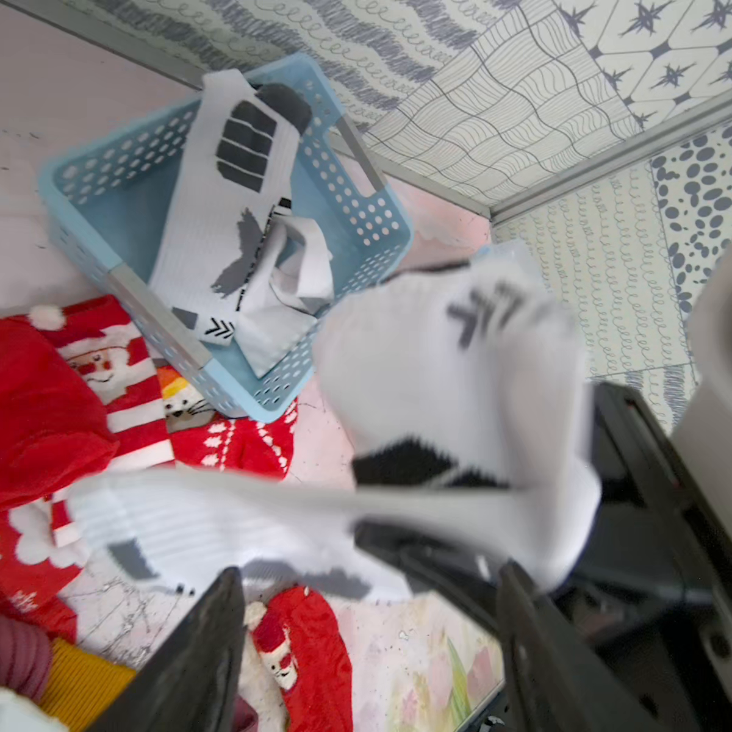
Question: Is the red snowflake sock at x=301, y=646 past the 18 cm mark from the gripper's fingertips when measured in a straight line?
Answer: yes

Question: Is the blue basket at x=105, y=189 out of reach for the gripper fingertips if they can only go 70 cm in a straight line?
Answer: no

